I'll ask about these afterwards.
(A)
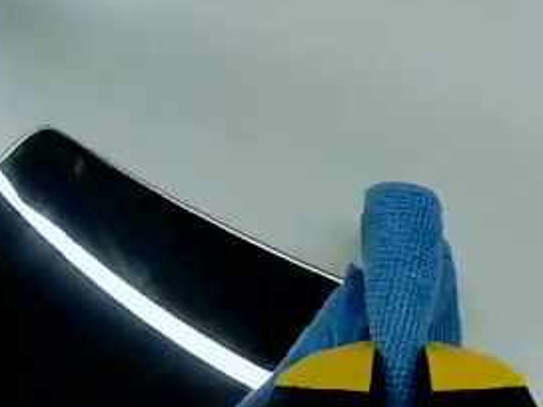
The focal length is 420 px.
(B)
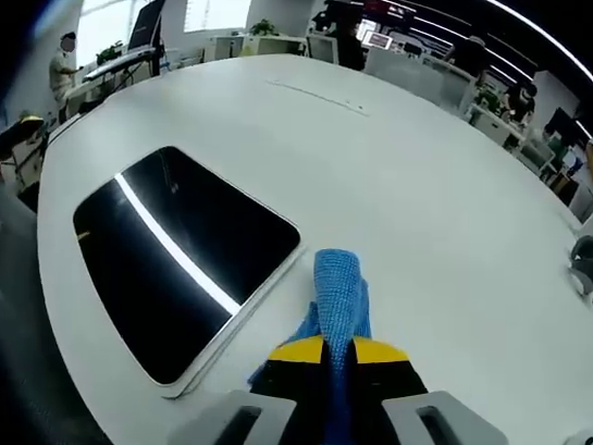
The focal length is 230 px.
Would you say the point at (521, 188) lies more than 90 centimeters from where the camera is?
No.
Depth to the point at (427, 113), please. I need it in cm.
The estimated depth of the point at (427, 113) from the camera is 57.5 centimeters.
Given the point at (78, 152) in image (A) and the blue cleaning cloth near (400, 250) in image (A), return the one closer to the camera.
Between the point at (78, 152) in image (A) and the blue cleaning cloth near (400, 250) in image (A), the one more in the foreground is the blue cleaning cloth near (400, 250) in image (A).
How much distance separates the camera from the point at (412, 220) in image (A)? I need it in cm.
The distance from the camera to the point at (412, 220) in image (A) is 11.0 centimeters.
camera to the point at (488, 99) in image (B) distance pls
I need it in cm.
The distance from the camera to the point at (488, 99) in image (B) is 184.1 centimeters.
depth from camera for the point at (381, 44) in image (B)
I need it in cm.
The camera sees the point at (381, 44) in image (B) at a depth of 200.1 centimeters.
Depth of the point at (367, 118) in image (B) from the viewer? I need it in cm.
Seen from the camera, the point at (367, 118) in image (B) lies at a depth of 40.8 centimeters.
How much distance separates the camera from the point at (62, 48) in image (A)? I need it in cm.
The range from the camera to the point at (62, 48) in image (A) is 28.8 centimeters.
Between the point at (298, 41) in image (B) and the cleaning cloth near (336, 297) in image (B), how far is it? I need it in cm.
The segment joining the cleaning cloth near (336, 297) in image (B) and the point at (298, 41) in image (B) has a length of 483.1 centimeters.
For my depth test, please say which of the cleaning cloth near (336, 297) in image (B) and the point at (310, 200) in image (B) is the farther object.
From the camera's viewpoint, the farther of the cleaning cloth near (336, 297) in image (B) and the point at (310, 200) in image (B) is the point at (310, 200) in image (B).
